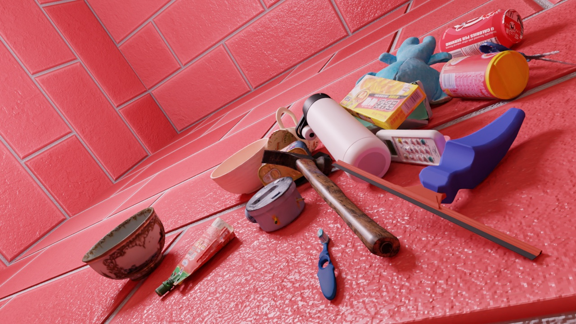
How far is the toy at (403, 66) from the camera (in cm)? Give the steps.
Edges: (366, 74), (440, 73)
Real span parallel to the image plane ≈ 14.1 cm
Span in pixels = sqrt((440 - 366)^2 + (74 - 73)^2) = 74 px
Focal length ≈ 410 px
Distance from the camera = focal length * real span / span in pixels = 410 * 14.1 / 74 = 78.1 cm
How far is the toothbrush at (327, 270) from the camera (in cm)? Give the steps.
Edges: (320, 228), (329, 300)
Real span parallel to the image plane ≈ 8.3 cm
Span in pixels = sqrt((329 - 320)^2 + (300 - 228)^2) = 73 px
Distance from the camera = focal length * real span / span in pixels = 410 * 8.3 / 73 = 46.6 cm
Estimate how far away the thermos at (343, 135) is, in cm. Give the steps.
Edges: (302, 108), (389, 165)
Real span parallel to the image plane ≈ 17.0 cm
Span in pixels = sqrt((389 - 302)^2 + (165 - 108)^2) = 104 px
Distance from the camera = focal length * real span / span in pixels = 410 * 17.0 / 104 = 67.0 cm
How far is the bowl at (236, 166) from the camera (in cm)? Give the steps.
Edges: (210, 176), (268, 139)
Real span parallel to the image plane ≈ 14.8 cm
Span in pixels = sqrt((268 - 210)^2 + (176 - 139)^2) = 69 px
Distance from the camera = focal length * real span / span in pixels = 410 * 14.8 / 69 = 87.9 cm
